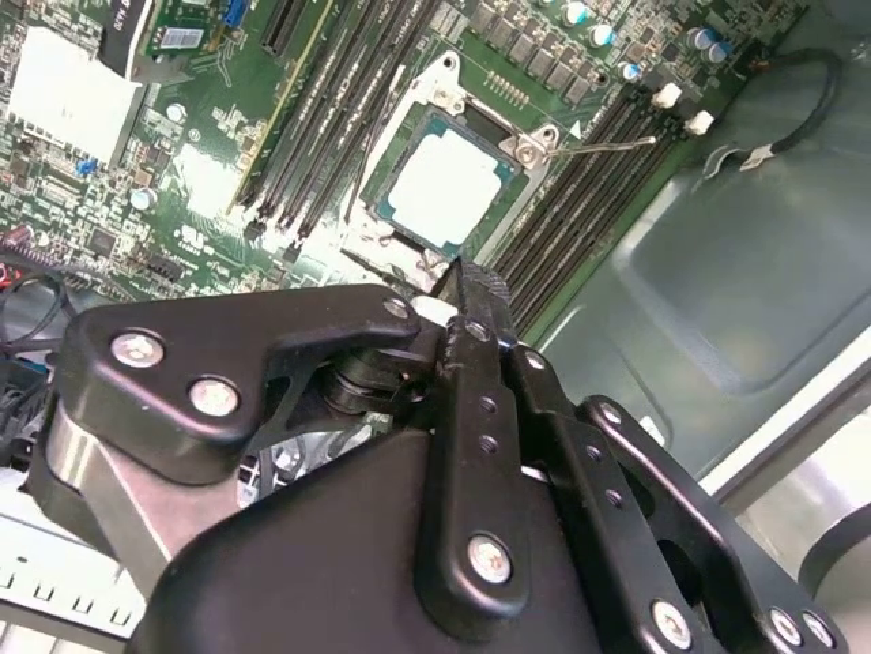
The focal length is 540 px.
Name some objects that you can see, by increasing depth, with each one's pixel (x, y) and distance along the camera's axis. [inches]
- black cable: [833, 66]; 7.8 in
- black memory slot: [379, 21]; 9.0 in
- black memory slot: [300, 124]; 9.6 in
- green motherboard: [206, 146]; 9.8 in
- black memory slot: [335, 156]; 9.9 in
- black cable: [266, 462]; 10.3 in
- black memory slot: [568, 181]; 10.3 in
- black memory slot: [587, 195]; 10.4 in
- black memory slot: [557, 214]; 10.6 in
- black cable: [53, 281]; 10.7 in
- black memory slot: [534, 305]; 11.4 in

